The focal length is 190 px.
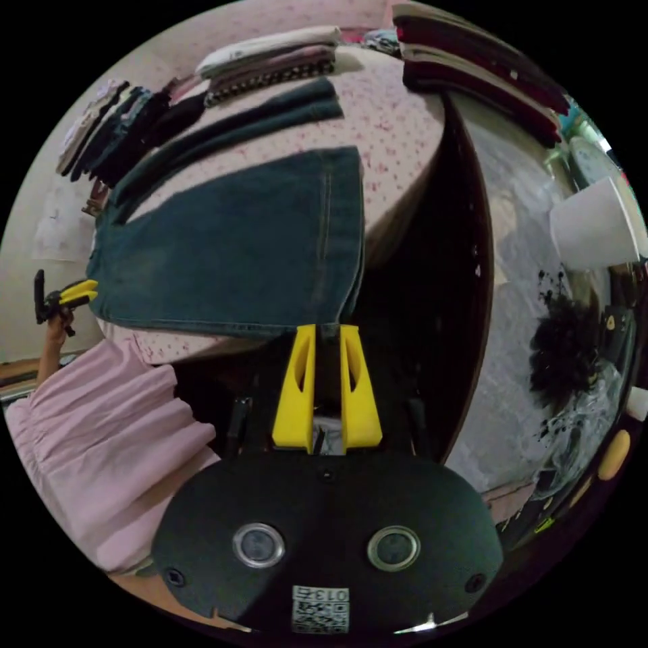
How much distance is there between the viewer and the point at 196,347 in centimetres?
25.9

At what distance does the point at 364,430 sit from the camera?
0.205 feet

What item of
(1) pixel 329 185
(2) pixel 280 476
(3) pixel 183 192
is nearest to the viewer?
(2) pixel 280 476

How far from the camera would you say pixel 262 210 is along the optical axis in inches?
8.78

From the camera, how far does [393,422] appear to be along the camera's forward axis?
0.211 feet

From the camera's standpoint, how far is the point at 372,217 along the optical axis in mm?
208

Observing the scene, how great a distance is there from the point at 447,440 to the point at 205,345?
366 mm

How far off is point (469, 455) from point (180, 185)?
0.694m

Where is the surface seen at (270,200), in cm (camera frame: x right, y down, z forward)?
(-7.7, -17.6, 22.1)

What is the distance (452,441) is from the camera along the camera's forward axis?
0.181 metres

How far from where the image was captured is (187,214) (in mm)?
248

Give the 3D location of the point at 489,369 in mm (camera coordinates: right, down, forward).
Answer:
(185, 47, 164)

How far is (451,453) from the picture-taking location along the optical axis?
179mm

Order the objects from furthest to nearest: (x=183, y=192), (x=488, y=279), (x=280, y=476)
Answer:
1. (x=183, y=192)
2. (x=488, y=279)
3. (x=280, y=476)

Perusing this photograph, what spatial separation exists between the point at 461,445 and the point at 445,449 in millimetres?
21

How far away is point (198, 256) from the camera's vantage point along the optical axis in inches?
9.32

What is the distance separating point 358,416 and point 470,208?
0.312 metres

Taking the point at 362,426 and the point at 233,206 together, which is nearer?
the point at 362,426

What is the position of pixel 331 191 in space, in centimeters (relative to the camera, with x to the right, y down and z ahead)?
(0.7, -17.4, 20.5)

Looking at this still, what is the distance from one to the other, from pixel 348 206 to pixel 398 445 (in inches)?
9.29

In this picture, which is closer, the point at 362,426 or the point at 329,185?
the point at 362,426

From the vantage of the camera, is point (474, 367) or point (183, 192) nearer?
point (474, 367)

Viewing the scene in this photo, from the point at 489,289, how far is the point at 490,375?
0.098 m
